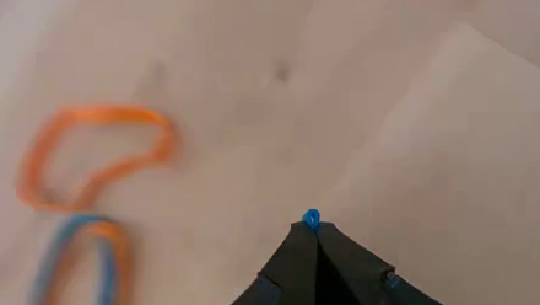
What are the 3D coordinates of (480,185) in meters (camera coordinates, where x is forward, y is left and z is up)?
(0.125, -0.067, -0.010)

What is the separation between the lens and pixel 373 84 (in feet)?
0.459

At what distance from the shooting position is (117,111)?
0.550 ft

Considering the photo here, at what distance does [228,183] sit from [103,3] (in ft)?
0.327

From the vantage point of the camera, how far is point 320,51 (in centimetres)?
14.7

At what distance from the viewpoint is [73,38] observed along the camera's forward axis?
0.590 ft

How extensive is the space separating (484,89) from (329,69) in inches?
2.03

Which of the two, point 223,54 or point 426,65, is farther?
point 223,54

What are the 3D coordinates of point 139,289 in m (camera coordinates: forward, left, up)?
(0.153, 0.051, -0.054)

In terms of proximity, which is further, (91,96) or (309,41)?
(91,96)

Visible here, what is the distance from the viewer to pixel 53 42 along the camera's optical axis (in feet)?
0.599

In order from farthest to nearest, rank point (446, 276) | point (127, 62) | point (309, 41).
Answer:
point (127, 62), point (309, 41), point (446, 276)

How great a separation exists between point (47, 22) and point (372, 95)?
0.491 ft

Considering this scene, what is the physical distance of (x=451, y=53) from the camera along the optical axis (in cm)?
13.4

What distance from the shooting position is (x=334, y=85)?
5.66 inches

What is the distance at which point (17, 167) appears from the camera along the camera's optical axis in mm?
178

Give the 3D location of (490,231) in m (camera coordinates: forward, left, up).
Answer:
(0.122, -0.069, -0.025)

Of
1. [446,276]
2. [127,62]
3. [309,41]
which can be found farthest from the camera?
[127,62]

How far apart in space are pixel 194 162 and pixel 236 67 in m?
0.040

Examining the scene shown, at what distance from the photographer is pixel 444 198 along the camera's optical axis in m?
0.128

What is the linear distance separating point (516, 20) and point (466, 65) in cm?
2.1

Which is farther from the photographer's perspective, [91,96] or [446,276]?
[91,96]

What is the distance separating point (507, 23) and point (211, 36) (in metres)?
0.105
